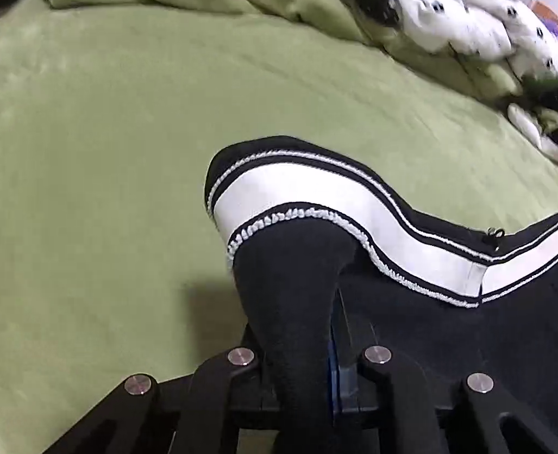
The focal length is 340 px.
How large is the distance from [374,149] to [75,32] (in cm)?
51.5

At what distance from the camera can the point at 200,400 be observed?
0.066 meters

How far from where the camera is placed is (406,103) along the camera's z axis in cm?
52.3

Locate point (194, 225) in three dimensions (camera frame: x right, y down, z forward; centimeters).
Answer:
(-6.9, -0.1, 26.9)

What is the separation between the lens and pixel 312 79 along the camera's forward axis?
0.472 meters

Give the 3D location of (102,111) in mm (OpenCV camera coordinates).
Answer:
(-199, -123, 319)

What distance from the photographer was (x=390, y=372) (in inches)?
2.81

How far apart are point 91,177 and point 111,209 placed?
0.144ft

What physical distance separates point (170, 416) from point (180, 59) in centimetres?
46.5

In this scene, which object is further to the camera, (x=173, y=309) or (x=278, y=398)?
(x=173, y=309)

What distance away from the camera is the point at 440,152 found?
1.493 feet

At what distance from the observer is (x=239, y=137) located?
349 millimetres

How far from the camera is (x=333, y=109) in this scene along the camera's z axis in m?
0.434

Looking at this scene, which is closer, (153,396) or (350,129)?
(153,396)

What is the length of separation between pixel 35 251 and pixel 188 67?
316 millimetres

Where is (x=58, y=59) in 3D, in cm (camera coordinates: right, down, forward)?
(-32.5, -23.1, 35.9)

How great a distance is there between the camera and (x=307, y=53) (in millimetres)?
527

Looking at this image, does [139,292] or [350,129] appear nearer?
[139,292]

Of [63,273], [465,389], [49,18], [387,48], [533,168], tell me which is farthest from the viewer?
[387,48]

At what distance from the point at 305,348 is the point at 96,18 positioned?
64.3cm

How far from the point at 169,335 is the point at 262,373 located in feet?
0.501

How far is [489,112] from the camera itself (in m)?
0.663

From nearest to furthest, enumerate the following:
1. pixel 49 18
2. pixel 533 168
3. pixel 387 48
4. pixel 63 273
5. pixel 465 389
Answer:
pixel 465 389 < pixel 63 273 < pixel 49 18 < pixel 533 168 < pixel 387 48
